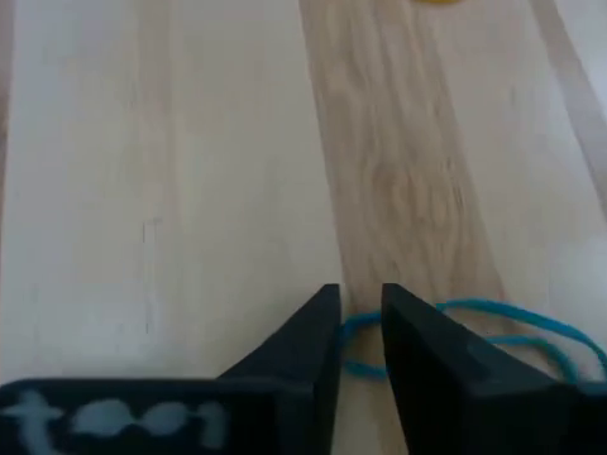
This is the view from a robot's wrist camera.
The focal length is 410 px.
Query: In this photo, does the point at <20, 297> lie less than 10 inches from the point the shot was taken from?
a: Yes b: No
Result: a: Yes
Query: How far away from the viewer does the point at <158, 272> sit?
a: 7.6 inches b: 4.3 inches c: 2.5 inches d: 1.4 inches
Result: b: 4.3 inches
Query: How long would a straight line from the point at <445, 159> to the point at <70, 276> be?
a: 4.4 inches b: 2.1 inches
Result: a: 4.4 inches
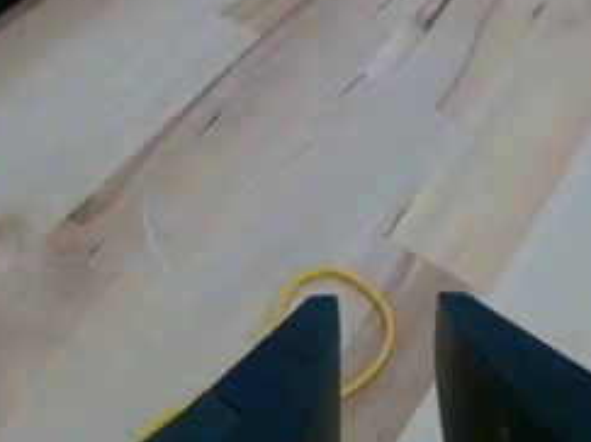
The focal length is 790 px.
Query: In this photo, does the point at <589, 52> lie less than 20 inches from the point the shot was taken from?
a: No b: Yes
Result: b: Yes
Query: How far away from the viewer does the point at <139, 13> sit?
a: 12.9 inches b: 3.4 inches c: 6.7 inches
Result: a: 12.9 inches
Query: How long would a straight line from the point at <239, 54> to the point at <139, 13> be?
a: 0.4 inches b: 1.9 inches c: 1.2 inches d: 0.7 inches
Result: b: 1.9 inches
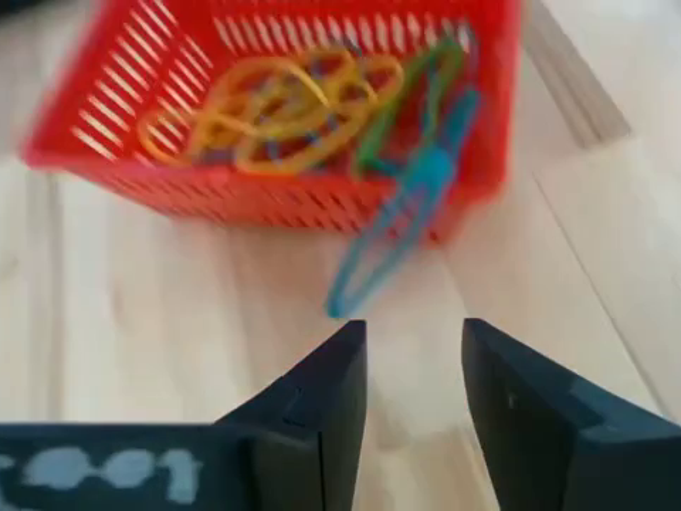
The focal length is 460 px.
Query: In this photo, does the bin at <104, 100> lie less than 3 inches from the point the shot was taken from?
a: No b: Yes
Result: a: No
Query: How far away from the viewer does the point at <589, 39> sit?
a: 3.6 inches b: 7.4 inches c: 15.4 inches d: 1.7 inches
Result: b: 7.4 inches
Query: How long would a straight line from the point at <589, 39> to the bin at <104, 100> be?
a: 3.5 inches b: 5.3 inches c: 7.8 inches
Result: c: 7.8 inches
